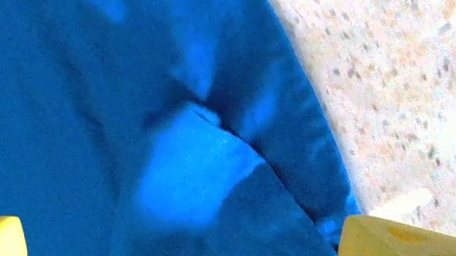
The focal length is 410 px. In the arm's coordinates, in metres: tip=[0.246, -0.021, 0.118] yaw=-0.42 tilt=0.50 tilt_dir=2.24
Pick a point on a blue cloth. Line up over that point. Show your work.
Blue cloth: at (68, 59)
Going straight down, the gripper lands at: (282, 112)
Error right in the image ≈ -0.124 m
Error up in the image ≈ 0.016 m
Image right, in the arm's axes = (cos(yaw), sin(yaw)) = (cos(-0.42), sin(-0.42)) = (0.913, -0.408)
Image up, in the arm's axes = (-sin(yaw), cos(yaw)) = (0.408, 0.913)
Move = error right × image right + error up × image up = -0.124 × (0.913, -0.408) + 0.016 × (0.408, 0.913) = (-0.107, 0.065) m
New position = tip + move = (0.246, -0.021) + (-0.107, 0.065) = (0.139, 0.044) m
Length of the move = √((-0.107)² + 0.065²) = 0.125 m
Lined up before the move (within 0.02 m)? 0.125 ≥ 0.02, so no
